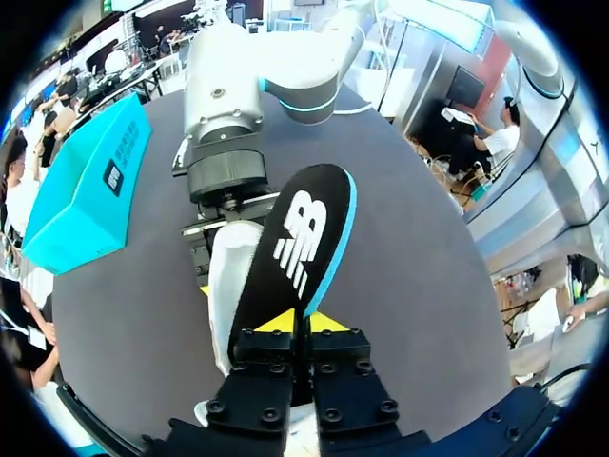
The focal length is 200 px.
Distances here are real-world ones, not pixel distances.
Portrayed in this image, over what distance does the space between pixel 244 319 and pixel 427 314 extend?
0.27 meters

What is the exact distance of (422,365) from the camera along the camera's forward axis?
0.681ft

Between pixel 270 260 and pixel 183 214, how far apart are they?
0.779ft

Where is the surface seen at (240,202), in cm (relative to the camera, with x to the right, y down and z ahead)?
(-5.8, -2.9, 18.0)

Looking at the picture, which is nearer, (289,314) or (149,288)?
(289,314)

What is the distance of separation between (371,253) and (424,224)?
0.13 metres

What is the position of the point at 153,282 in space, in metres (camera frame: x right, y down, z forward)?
(-0.218, 0.072, 0.229)

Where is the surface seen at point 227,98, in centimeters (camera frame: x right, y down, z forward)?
(-7.6, -13.6, 16.1)

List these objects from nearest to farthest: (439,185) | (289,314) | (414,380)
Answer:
(289,314), (414,380), (439,185)

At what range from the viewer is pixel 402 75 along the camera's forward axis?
1.23 meters

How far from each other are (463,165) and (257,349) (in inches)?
81.61

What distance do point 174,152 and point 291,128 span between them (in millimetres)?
266

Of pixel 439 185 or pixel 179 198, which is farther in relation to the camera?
pixel 439 185

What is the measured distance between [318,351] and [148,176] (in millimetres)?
438

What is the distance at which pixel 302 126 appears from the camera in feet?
1.34

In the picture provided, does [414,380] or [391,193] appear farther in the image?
[391,193]

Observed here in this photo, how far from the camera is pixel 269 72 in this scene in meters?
0.19

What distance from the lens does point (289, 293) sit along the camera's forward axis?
0.11 m

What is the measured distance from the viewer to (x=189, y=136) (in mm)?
179

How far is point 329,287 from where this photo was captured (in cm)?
25.5

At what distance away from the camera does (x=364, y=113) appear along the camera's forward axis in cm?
47.2

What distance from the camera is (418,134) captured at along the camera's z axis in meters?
1.64

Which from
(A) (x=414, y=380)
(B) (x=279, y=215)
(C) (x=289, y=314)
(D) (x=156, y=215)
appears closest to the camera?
(C) (x=289, y=314)
